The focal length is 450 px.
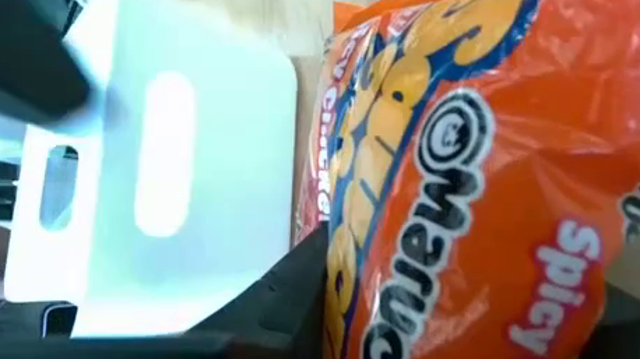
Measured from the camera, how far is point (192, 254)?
158mm

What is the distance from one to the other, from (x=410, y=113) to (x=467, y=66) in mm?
10

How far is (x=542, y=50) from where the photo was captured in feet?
0.171

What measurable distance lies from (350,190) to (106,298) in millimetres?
105

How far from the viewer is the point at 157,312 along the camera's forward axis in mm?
152

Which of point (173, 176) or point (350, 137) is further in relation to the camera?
point (173, 176)

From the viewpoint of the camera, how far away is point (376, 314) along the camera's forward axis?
6.2 centimetres

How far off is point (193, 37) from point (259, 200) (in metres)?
0.063

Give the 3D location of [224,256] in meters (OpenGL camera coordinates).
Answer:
(-0.033, -0.027, -0.165)

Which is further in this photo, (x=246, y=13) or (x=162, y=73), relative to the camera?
(x=246, y=13)

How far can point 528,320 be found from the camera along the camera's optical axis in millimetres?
53

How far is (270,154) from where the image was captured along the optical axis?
0.183 meters

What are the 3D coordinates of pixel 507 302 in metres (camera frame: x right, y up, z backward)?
(0.023, -0.015, -0.053)

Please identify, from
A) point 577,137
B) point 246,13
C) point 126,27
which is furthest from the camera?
point 246,13

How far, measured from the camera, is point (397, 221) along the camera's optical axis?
0.061m

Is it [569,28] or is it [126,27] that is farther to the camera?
[126,27]

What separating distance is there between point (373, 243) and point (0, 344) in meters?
0.042

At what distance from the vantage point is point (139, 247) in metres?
0.148

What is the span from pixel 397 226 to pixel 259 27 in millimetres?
212

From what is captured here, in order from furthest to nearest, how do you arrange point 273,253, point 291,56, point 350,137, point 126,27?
point 291,56 > point 273,253 > point 126,27 > point 350,137

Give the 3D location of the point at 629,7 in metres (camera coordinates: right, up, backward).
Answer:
(0.035, 0.019, -0.048)

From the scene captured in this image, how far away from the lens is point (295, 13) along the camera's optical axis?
0.220 m

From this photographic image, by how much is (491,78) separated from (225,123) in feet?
0.409
